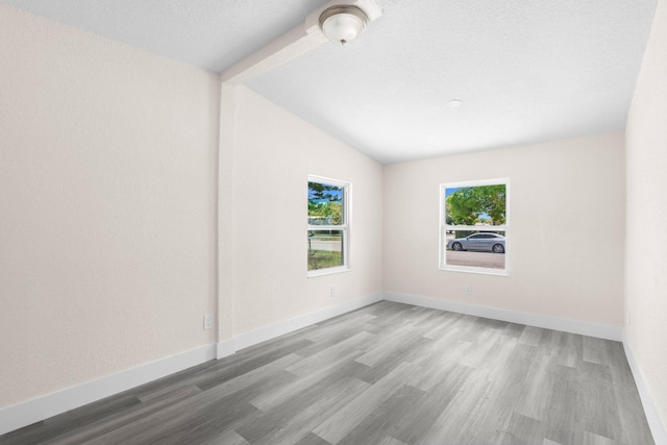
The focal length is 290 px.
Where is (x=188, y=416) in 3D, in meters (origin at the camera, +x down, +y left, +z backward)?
(1.27, 0.95, -1.92)

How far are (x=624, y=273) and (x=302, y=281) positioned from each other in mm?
3558

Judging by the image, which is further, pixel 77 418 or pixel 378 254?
pixel 378 254

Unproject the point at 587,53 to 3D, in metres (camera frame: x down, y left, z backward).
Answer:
(-1.19, -1.78, -2.06)

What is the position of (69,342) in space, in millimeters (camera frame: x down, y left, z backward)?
(803, 1770, -1965)

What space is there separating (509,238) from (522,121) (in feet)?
4.99

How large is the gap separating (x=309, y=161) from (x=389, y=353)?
2.40 meters

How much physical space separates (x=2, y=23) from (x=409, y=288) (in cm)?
494

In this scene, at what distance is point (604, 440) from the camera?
1.71m

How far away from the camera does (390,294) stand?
16.3 feet

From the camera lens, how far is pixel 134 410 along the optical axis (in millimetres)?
1973

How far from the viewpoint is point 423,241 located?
4.61 m

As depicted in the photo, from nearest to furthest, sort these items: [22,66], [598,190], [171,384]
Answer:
[22,66] → [171,384] → [598,190]

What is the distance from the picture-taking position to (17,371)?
5.84 feet

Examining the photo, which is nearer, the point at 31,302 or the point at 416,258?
the point at 31,302

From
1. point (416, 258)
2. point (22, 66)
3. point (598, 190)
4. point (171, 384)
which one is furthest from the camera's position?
point (416, 258)

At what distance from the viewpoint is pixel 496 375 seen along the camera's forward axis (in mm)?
2469

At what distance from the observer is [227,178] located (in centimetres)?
283

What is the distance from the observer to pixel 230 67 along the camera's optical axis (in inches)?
105

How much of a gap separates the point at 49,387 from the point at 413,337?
310cm

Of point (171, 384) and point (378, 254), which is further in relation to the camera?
point (378, 254)

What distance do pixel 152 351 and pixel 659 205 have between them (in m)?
3.53

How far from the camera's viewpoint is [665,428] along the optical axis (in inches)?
58.8
